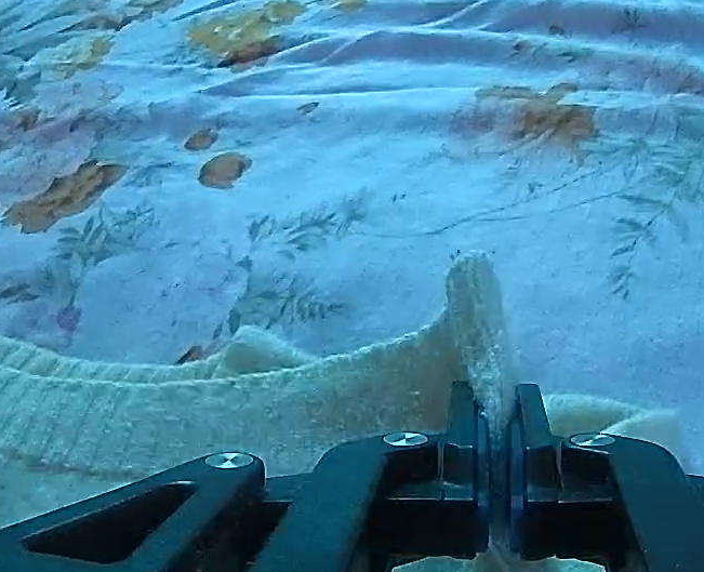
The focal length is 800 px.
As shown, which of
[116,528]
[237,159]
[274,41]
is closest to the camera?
[116,528]

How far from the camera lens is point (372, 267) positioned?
0.258m

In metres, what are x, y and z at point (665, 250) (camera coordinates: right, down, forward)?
(0.096, -0.010, 0.235)

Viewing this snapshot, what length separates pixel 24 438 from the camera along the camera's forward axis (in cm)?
20.2

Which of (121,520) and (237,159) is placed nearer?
(121,520)

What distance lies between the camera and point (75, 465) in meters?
0.194

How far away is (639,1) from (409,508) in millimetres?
360

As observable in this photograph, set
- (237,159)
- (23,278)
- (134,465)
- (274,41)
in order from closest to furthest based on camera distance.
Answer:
(134,465)
(23,278)
(237,159)
(274,41)

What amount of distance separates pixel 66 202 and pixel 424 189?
154 mm

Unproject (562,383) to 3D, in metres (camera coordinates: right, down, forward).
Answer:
(0.055, 0.026, 0.207)

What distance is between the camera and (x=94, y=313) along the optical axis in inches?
10.70

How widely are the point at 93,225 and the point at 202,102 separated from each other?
3.79 inches

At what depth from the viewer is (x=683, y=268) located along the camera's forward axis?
0.749 feet

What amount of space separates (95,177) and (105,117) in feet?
0.189

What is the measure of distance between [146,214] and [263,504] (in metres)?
0.238

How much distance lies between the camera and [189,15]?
1.550 ft

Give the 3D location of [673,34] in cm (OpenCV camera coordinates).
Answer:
(14.9, -11.8, 34.6)

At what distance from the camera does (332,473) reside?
0.093 metres

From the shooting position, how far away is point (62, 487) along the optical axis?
18.9 cm

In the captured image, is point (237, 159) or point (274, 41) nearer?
point (237, 159)

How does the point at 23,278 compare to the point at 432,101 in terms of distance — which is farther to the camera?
the point at 432,101

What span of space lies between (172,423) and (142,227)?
128 mm

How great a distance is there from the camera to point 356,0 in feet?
1.444
